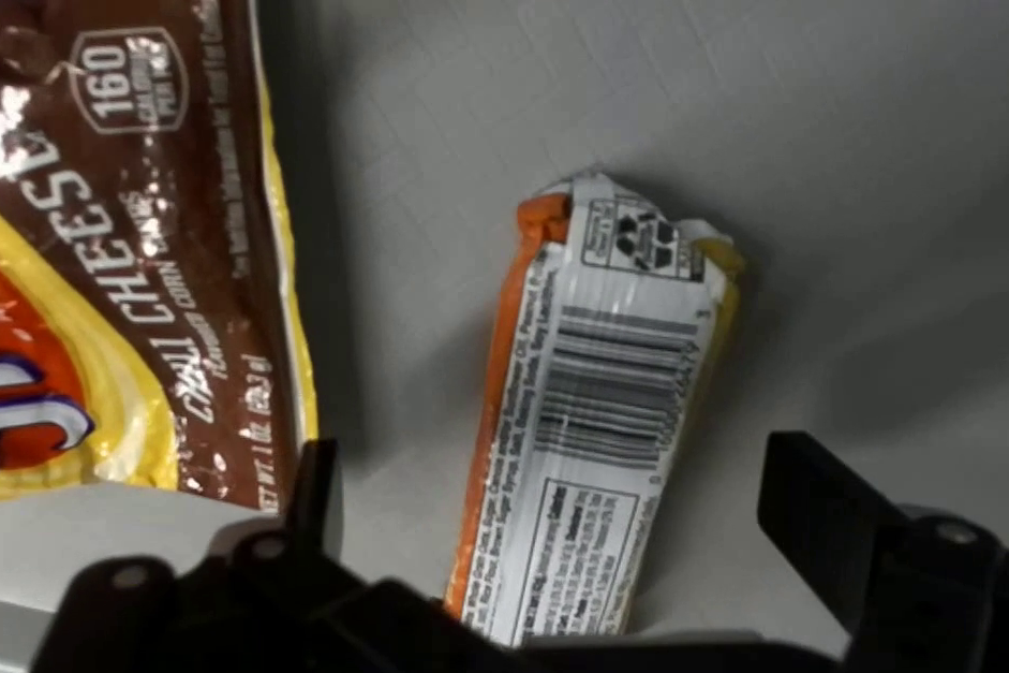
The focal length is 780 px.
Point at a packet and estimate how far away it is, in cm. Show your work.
Pixel: (619, 291)
Opposite edges: (485, 396), (680, 434)
Span in the image = √((680 − 485)² + (434 − 396)²) = 199 px
Real span ≈ 3.9 cm
Distance from the camera = focal length × real span ÷ span in the image = 780 × 3.9 ÷ 199 = 15.3 cm
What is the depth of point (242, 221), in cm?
15.3
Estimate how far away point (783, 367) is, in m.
0.173
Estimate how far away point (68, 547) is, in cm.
22.8
